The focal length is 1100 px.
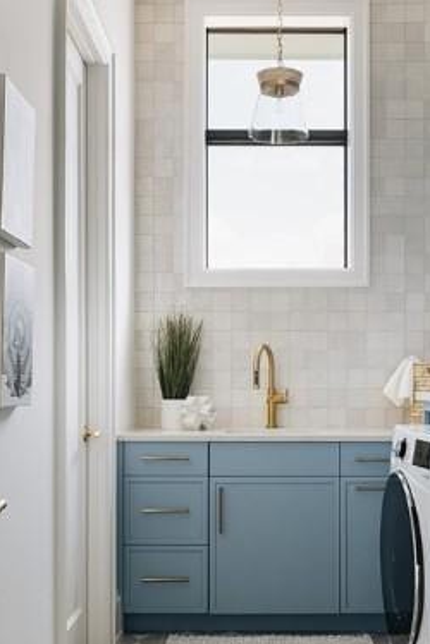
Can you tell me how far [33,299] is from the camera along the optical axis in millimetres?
2690

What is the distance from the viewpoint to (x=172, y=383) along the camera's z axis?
15.7 ft

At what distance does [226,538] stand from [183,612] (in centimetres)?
34

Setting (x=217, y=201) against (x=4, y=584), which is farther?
(x=217, y=201)

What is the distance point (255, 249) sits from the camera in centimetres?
511

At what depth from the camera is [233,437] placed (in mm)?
4359

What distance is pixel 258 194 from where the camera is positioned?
16.8 feet

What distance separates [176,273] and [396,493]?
1.97 m

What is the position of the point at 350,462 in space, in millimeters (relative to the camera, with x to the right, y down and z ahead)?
(537, 560, 4373)

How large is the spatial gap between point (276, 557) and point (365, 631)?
0.48 meters

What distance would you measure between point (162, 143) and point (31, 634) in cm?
278

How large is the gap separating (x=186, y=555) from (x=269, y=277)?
1333mm

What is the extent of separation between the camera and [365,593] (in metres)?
4.37

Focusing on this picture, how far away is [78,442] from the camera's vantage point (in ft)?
13.0

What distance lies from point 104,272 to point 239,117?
1366 millimetres

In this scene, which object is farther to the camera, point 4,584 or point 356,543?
point 356,543

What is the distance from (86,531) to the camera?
415 centimetres

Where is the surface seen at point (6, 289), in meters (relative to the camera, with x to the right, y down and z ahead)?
(-0.43, -0.07, 2.32)

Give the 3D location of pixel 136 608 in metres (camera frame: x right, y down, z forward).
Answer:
(-0.31, 1.13, 4.39)

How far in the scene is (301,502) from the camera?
4370 mm
